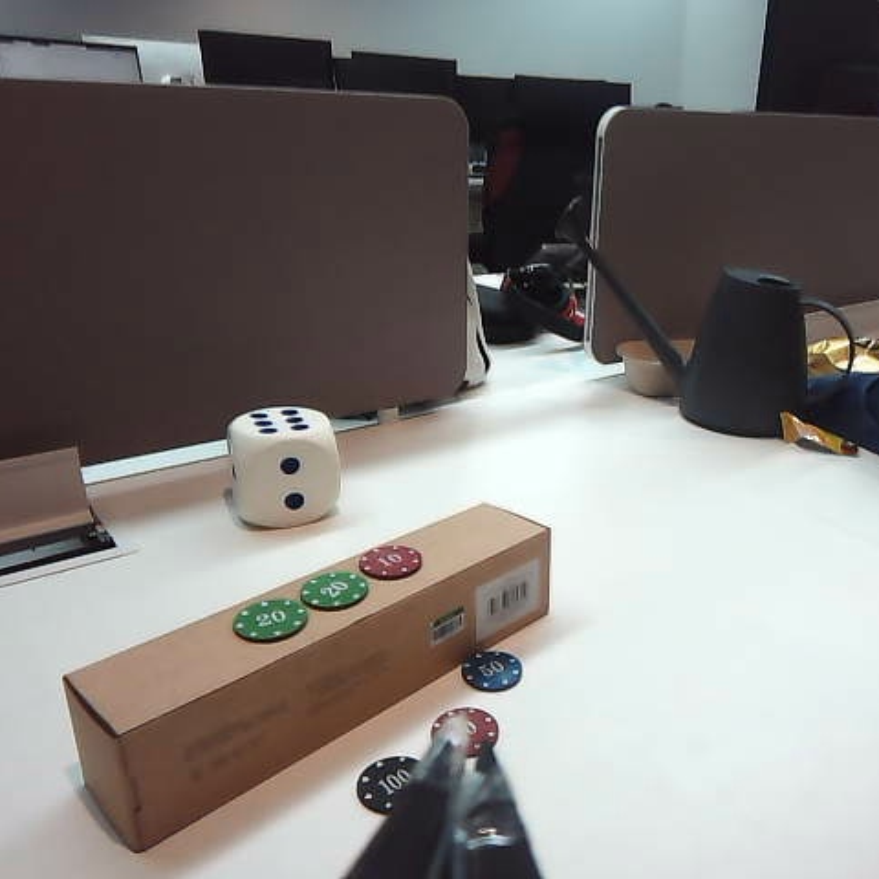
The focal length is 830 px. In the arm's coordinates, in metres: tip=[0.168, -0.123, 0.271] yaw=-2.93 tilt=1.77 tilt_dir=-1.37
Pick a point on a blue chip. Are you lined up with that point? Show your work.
Blue chip: at (491, 672)
Going straight down, the gripper lands: below the picture
Error right in the picture ≈ -0.031 m
Error up in the picture ≈ 0.376 m
Picture right, in the arm's axes = (cos(yaw), sin(yaw)) = (cos(-2.93), sin(-2.93)) = (-0.978, -0.210)
Picture up, in the arm's axes = (-sin(yaw), cos(yaw)) = (0.210, -0.978)
Move = error right * picture right + error up * picture up = -0.031 * (-0.978, -0.210) + 0.376 * (0.210, -0.978) = (0.109, -0.361) m
Goal = tip + move = (0.168, -0.123) + (0.109, -0.361) = (0.277, -0.484) m
Length of the move = sqrt(0.109^2 + (-0.361)^2) = 0.377 m
Lined up (within 0.02 m)? 0.377 >= 0.02, so no
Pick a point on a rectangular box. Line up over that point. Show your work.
Rectangular box: at (308, 656)
Going straight down, the gripper lands: below the picture
Error right in the picture ≈ -0.120 m
Error up in the picture ≈ 0.304 m
Picture right, in the arm's axes = (cos(yaw), sin(yaw)) = (cos(-2.93), sin(-2.93)) = (-0.978, -0.210)
Picture up, in the arm's axes = (-sin(yaw), cos(yaw)) = (0.210, -0.978)
Move = error right * picture right + error up * picture up = -0.120 * (-0.978, -0.210) + 0.304 * (0.210, -0.978) = (0.181, -0.272) m
Goal = tip + move = (0.168, -0.123) + (0.181, -0.272) = (0.349, -0.395) m
Length of the move = sqrt(0.181^2 + (-0.272)^2) = 0.327 m
Lined up before the move (within 0.02 m)? 0.327 >= 0.02, so no
